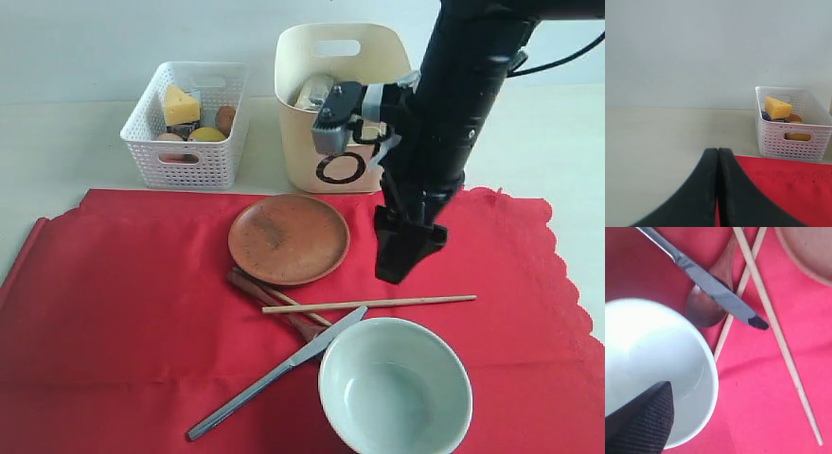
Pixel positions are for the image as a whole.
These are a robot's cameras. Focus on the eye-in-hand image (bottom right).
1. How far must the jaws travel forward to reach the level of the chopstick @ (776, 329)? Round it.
4 inches
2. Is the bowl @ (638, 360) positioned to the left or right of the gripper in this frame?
left
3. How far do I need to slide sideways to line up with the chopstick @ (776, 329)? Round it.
right by 1 inch
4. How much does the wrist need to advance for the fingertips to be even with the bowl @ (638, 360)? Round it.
5 inches
